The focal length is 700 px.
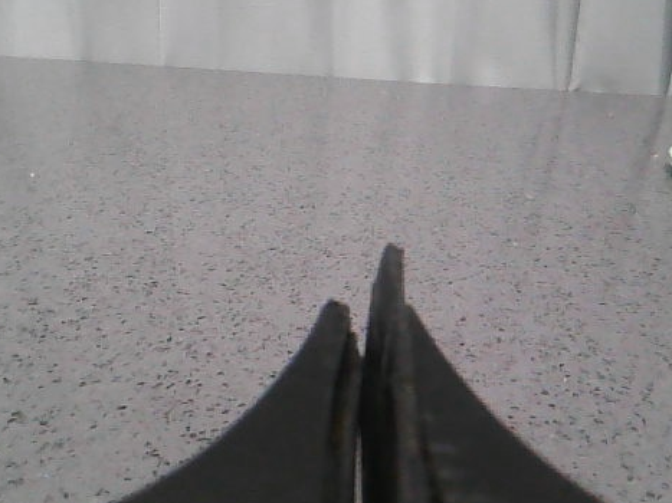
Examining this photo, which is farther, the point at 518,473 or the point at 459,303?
the point at 459,303

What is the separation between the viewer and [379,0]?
0.713 metres

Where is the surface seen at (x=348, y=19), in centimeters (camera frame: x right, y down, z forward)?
(1.3, -24.3, 72.3)

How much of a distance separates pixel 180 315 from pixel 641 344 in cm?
19.7

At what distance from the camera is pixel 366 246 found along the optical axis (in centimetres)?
37.6

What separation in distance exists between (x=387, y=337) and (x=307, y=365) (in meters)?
0.014

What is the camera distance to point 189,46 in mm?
741

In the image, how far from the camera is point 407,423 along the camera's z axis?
0.078m

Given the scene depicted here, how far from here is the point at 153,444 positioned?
0.783 ft

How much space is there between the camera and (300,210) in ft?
1.363

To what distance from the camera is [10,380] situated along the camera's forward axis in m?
0.266

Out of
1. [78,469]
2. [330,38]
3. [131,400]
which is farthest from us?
[330,38]

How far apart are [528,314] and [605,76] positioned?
1.673 ft

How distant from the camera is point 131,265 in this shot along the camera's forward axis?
1.142 ft

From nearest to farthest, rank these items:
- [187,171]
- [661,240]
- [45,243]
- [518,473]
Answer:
[518,473] < [45,243] < [661,240] < [187,171]

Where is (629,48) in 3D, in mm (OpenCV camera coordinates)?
(310, -215, 719)

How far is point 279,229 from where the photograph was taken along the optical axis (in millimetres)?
392

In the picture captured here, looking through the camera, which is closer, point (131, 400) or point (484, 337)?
point (131, 400)

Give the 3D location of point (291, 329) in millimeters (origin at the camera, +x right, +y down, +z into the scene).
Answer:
(-19, 33, 301)

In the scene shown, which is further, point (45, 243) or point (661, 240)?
point (661, 240)

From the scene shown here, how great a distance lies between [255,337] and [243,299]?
0.102 feet

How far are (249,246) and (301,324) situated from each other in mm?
79

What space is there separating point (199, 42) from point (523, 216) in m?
0.454
